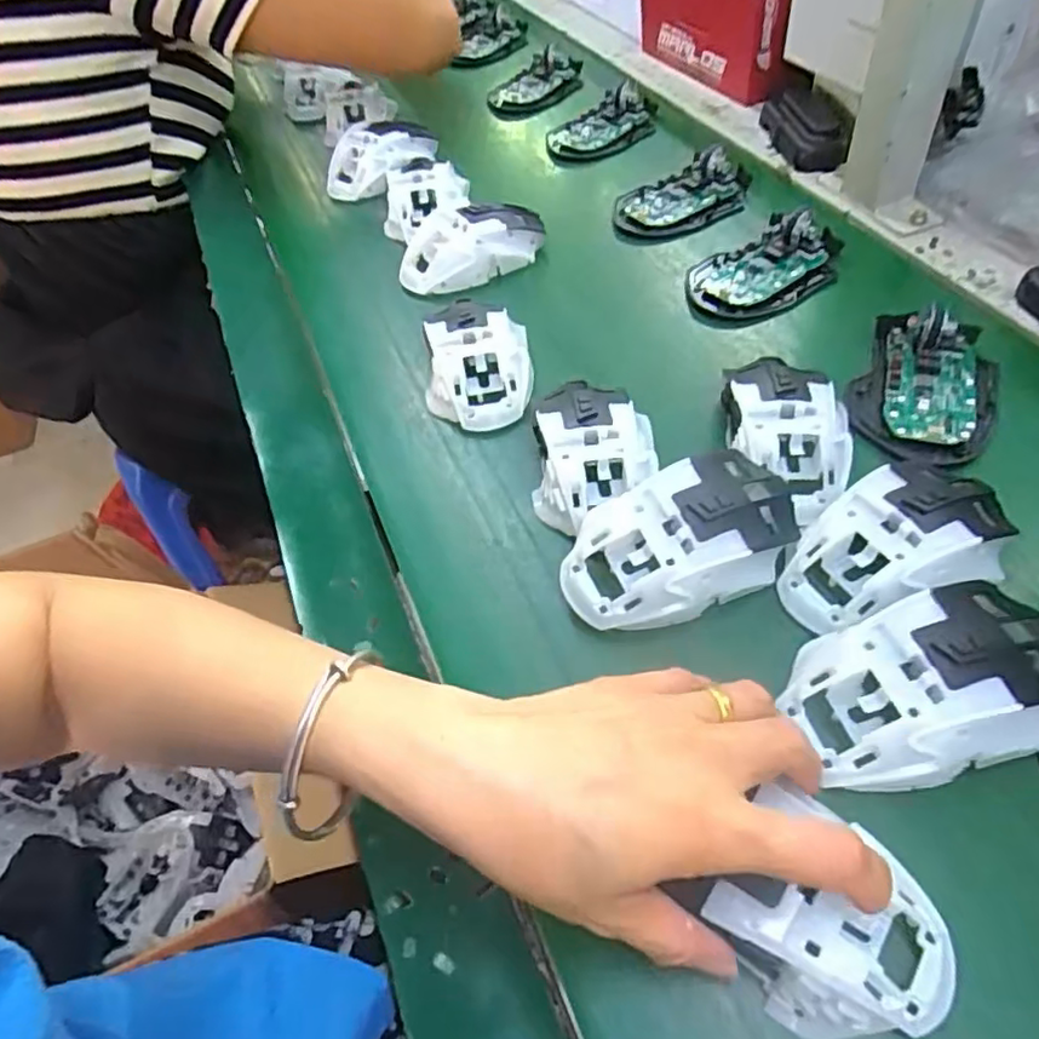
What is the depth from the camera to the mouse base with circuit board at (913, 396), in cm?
40.0
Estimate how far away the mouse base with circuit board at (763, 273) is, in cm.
49.2
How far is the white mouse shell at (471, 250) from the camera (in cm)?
53.5
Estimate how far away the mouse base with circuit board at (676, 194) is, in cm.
56.1
